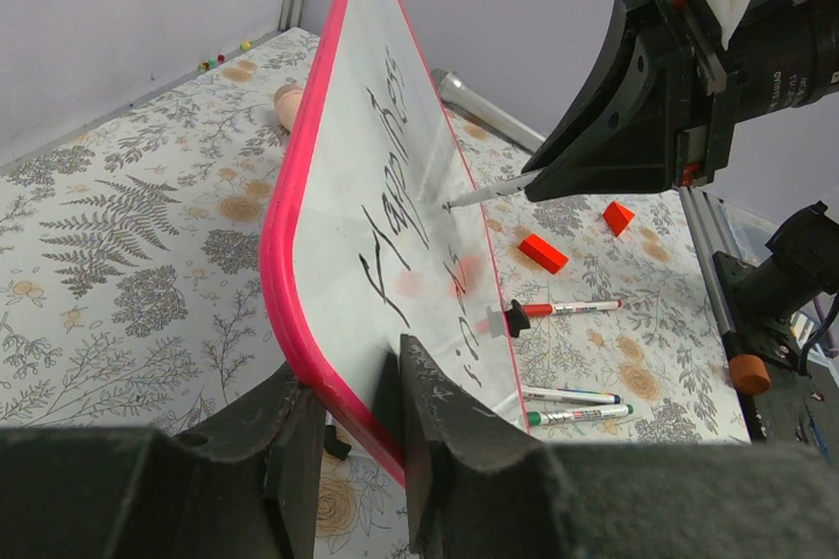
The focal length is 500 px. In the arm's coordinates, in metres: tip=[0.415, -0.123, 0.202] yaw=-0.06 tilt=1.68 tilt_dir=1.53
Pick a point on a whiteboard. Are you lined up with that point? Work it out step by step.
Whiteboard: pixel (378, 267)
Where the gripper would land if lowered vertically: (360, 347)
Gap right in the image ≈ 0.003 m
Gap up in the image ≈ 0.024 m
Image right, in the arm's axes = (cos(yaw), sin(yaw)) = (cos(-0.06), sin(-0.06)) = (0.998, -0.060)
Image up, in the arm's axes = (-sin(yaw), cos(yaw)) = (0.060, 0.998)
Move = gap right × image right + gap up × image up = 0.003 × (0.998, -0.060) + 0.024 × (0.060, 0.998) = (0.004, 0.024) m
Goal = tip + move = (0.415, -0.123) + (0.004, 0.024) = (0.419, -0.099) m
Length of the move = √(0.004² + 0.024²) = 0.024 m
Lined up (within 0.02 m)? 0.024 ≥ 0.02, so no
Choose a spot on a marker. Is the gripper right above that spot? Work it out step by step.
Marker: pixel (586, 414)
Where the gripper would land if lowered vertically: (360, 347)
Gap right in the image ≈ 0.238 m
Gap up in the image ≈ 0.128 m (measured in the arm's xy plane; from this camera angle, the point appears below the landing spot)
Image right, in the arm's axes = (cos(yaw), sin(yaw)) = (cos(-0.06), sin(-0.06)) = (0.998, -0.060)
Image up, in the arm's axes = (-sin(yaw), cos(yaw)) = (0.060, 0.998)
Move = gap right × image right + gap up × image up = 0.238 × (0.998, -0.060) + 0.128 × (0.060, 0.998) = (0.245, 0.113) m
Goal = tip + move = (0.415, -0.123) + (0.245, 0.113) = (0.660, -0.010) m
Length of the move = √(0.245² + 0.113²) = 0.270 m
Lined up (within 0.02 m)? 0.270 ≥ 0.02, so no
